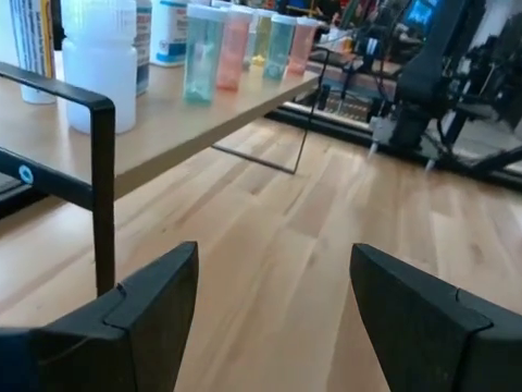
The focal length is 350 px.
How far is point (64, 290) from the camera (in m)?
0.271
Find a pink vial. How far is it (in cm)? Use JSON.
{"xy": [236, 33], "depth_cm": 27.6}
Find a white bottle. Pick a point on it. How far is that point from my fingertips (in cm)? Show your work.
Where the fingertips would meet: pixel (281, 260), depth ≈ 11.0 cm
White bottle: pixel (100, 56), depth ≈ 15.6 cm
Ahead = object depth - fingertip depth = 15.6 - 11.0 = 4.6 cm
Right of the fingertips ≈ -7.6 cm
Down from the fingertips ≈ -8.2 cm
Total distance = sqrt(ahead^2 + right^2 + down^2) = sqrt(4.6^2 + (-7.6)^2 + (-8.2)^2) = 12.1 cm
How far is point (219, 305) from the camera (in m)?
0.287
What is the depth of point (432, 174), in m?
0.636
